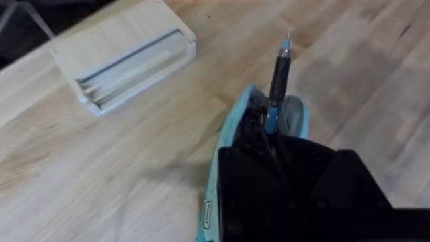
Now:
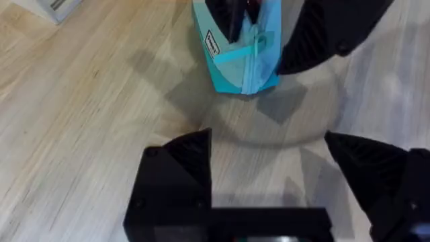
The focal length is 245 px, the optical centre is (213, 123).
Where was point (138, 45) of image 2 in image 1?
[154, 164]
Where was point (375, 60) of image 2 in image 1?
out of view
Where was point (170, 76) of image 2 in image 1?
[168, 208]
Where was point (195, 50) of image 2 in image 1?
[199, 189]
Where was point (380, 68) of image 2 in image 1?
out of view
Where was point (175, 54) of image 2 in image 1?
[180, 186]
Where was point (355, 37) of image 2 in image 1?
moved
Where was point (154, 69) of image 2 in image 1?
[158, 195]
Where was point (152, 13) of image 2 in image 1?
[179, 135]
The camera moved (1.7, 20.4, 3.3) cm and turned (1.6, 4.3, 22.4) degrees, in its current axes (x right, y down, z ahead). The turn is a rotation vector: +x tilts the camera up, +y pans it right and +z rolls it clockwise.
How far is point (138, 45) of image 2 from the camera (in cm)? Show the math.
Same point in image 1: (154, 164)
Lens distortion: small
Corrected for the turn = (154, 164) rotated by (-1.6, -4.3, -22.4) degrees = (156, 195)
Parallax in y = 195 - 45 = 150 px
Pixels from centre = 195 - 123 = 72 px
Depth = (focal length * move down - pixels from centre * move ahead) / parallax = (245 * 20.4 - 72 * 3.3) / 150 = (4998 - 237.6) / 150 = 4760.4 / 150 = 31.7 cm
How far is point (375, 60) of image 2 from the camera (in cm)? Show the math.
Same point in image 1: out of view, so can't triangulate
Depth by eye ≈ 30.9 cm
